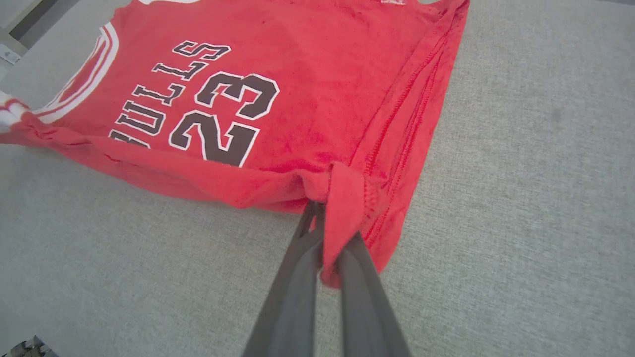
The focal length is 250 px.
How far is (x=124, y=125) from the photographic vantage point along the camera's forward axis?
0.23 meters

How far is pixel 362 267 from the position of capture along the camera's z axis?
0.230 feet

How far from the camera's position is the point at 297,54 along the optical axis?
0.748 ft

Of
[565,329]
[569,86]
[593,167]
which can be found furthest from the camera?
[569,86]

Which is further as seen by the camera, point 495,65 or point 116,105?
point 116,105

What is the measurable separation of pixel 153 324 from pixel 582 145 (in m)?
0.33

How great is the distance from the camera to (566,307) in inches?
5.13

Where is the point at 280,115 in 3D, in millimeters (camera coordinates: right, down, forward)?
(-31, -52, 205)

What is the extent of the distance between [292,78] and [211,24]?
15.3cm

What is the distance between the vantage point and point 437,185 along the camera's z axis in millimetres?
166

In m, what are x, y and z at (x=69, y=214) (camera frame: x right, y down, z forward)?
(-0.230, 0.034, 0.218)

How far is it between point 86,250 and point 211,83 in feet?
0.60

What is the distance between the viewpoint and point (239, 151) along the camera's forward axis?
200mm

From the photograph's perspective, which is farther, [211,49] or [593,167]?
[211,49]

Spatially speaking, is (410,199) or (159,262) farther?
(159,262)

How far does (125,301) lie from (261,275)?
114 mm

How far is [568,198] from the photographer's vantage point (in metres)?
0.15

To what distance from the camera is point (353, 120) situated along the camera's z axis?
0.632 feet

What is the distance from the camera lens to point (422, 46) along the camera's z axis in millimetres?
210

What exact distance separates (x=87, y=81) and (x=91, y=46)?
8.4 cm

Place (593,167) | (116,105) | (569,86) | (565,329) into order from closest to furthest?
(565,329), (593,167), (569,86), (116,105)

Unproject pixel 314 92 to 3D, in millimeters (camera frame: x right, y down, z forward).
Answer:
(-3, -70, 202)

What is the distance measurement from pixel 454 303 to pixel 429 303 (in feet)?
0.04
